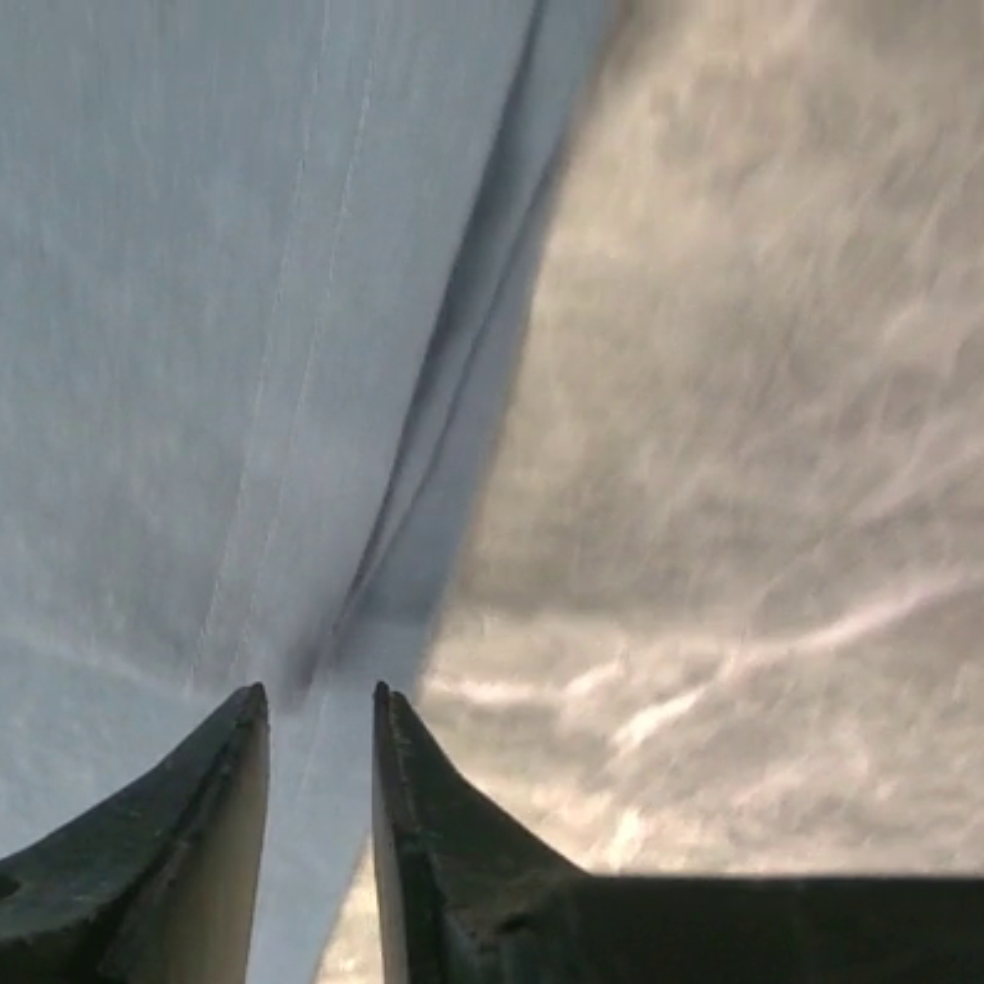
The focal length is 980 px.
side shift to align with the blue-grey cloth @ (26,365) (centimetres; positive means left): 4.4
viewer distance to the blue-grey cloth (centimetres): 14.5
